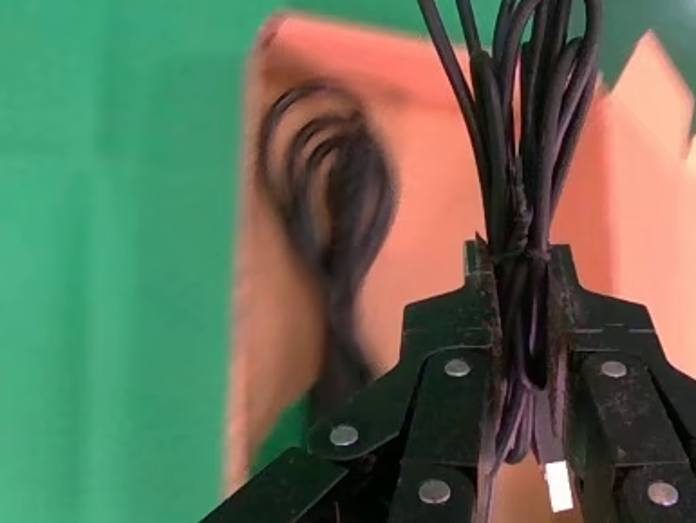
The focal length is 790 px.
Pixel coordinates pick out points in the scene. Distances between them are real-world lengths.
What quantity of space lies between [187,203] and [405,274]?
11.3cm

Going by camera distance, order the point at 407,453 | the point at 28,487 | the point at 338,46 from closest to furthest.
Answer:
1. the point at 407,453
2. the point at 28,487
3. the point at 338,46

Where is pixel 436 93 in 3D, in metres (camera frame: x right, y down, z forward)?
(0.049, -0.092, 0.426)

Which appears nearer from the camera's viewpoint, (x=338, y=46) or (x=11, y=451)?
(x=11, y=451)

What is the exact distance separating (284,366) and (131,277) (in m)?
0.079

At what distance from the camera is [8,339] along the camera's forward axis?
13.61 inches

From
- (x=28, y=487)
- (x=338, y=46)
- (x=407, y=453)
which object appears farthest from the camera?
(x=338, y=46)

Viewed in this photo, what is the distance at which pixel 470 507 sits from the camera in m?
0.085

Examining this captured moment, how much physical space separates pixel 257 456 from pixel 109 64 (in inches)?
7.54

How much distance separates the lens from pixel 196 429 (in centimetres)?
36.4

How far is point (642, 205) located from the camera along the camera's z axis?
47.6 cm

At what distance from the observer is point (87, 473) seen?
347 millimetres

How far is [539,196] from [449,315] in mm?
32

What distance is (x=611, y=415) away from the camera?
97mm

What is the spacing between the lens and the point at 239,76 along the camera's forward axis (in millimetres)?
400

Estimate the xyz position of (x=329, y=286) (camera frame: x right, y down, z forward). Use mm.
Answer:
(-7, 12, 394)

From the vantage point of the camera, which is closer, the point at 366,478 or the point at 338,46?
the point at 366,478

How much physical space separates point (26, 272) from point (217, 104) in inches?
4.53

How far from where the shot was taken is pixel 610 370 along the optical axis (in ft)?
0.352

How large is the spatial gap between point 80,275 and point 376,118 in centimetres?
16.3

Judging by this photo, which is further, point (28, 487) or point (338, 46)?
point (338, 46)

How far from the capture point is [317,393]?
383mm

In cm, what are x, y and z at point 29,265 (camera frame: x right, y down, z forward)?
(-13.1, 0.1, 35.3)
